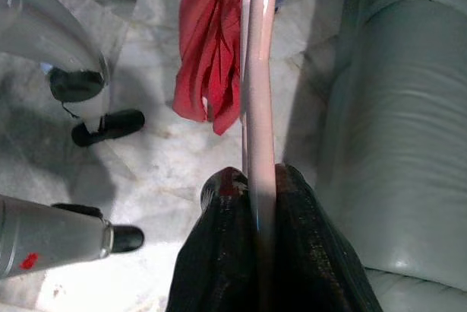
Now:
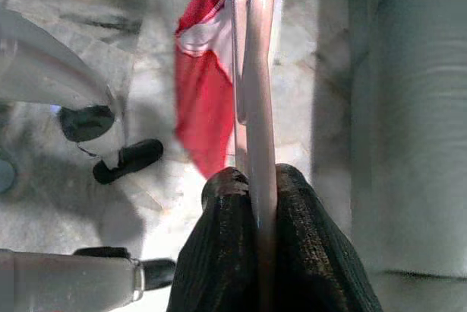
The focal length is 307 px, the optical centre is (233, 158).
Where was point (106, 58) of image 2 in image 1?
[99, 21]
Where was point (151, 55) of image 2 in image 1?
[145, 27]
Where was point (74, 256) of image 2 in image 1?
[52, 208]
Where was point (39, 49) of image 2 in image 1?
[42, 9]
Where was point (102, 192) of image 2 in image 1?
[78, 154]
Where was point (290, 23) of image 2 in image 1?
[285, 20]
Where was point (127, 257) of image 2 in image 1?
[100, 217]
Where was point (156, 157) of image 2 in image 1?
[137, 128]
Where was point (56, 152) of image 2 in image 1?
[36, 108]
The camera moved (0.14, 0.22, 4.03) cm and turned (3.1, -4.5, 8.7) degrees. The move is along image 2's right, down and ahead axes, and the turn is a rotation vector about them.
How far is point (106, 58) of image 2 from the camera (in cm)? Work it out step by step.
Same point in image 1: (99, 21)
Lens distortion: small
Without the rotation = (99, 21) rotated by (-3.1, 4.5, -8.7) degrees = (112, 63)
Disparity in x = 112 − 106 = 6 px, too small to triangulate
Depth by eye ≈ 88.2 cm
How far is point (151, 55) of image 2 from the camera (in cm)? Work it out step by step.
Same point in image 1: (145, 27)
Lens distortion: small
Without the rotation = (145, 27) rotated by (-3.1, 4.5, -8.7) degrees = (155, 61)
Disparity in y = 61 − 55 = 6 px, too small to triangulate
Depth by eye ≈ 89.0 cm
